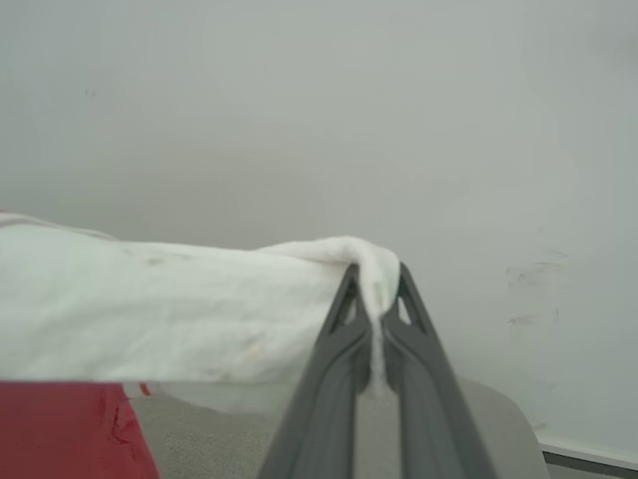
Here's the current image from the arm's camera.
distance camera the point at [617, 95]
Answer in millimeters.
468 millimetres
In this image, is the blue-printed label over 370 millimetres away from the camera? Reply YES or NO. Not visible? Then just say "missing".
missing
Are the camera and the baseboard separated by more than 400 millimetres? Reply YES or NO. Not visible? Then just say "missing".
YES
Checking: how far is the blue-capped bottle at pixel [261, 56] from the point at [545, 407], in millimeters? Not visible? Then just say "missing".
missing
